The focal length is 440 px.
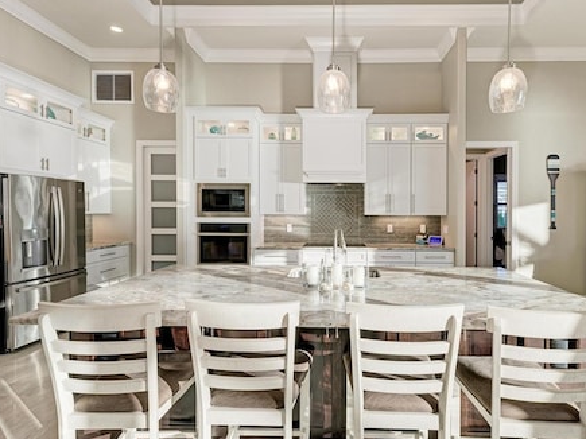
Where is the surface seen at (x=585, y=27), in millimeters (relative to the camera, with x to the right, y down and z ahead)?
(3307, -2172, 4690)

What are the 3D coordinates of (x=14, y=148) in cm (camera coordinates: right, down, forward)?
(-251, -65, 423)

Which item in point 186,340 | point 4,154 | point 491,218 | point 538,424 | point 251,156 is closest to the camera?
point 538,424

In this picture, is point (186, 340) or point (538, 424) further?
point (186, 340)

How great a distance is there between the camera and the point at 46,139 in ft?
15.3

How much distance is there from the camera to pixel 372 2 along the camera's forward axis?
4.60m

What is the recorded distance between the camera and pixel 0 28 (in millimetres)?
4568

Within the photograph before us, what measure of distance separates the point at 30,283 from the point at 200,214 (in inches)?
72.8

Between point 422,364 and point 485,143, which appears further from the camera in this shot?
point 485,143

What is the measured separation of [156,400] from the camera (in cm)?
184

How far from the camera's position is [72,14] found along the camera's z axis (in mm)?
4862

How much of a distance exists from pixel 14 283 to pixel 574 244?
6.25 metres

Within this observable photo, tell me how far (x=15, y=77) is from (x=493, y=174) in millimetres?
6267

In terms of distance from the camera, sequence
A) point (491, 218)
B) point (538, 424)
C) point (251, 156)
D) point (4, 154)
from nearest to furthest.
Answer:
point (538, 424)
point (4, 154)
point (251, 156)
point (491, 218)

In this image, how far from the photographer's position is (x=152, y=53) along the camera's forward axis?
19.2ft

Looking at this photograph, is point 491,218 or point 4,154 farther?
point 491,218

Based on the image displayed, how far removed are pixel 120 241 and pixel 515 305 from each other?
16.9 feet

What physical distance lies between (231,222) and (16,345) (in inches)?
93.6

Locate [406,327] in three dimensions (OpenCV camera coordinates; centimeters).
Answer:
(44, 42, 167)

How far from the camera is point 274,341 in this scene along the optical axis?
1774 mm

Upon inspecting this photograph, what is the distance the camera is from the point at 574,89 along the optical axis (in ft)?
17.7

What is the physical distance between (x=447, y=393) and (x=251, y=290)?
3.99 ft

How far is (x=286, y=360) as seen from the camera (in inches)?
70.2
